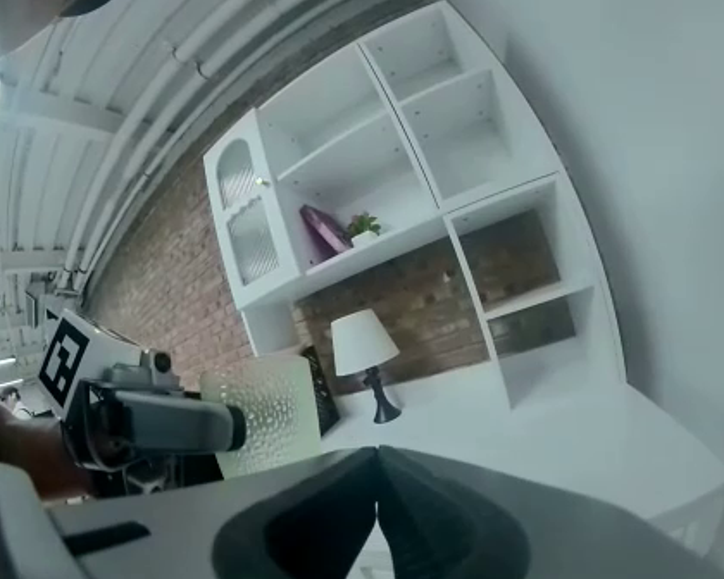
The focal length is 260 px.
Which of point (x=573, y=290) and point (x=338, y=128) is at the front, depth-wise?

point (x=573, y=290)

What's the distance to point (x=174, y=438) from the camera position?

roughly 4.2 in

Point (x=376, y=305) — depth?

roughly 38.2 in

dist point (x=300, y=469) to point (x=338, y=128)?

roughly 43.6 in

